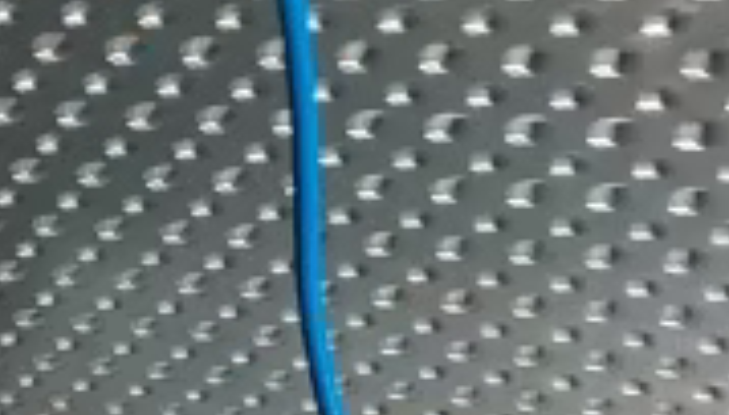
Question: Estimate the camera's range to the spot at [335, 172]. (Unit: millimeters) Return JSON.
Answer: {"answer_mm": 323}

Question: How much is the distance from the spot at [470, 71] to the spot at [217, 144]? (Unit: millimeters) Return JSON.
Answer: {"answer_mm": 72}

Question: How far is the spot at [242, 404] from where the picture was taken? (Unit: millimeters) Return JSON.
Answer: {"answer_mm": 395}

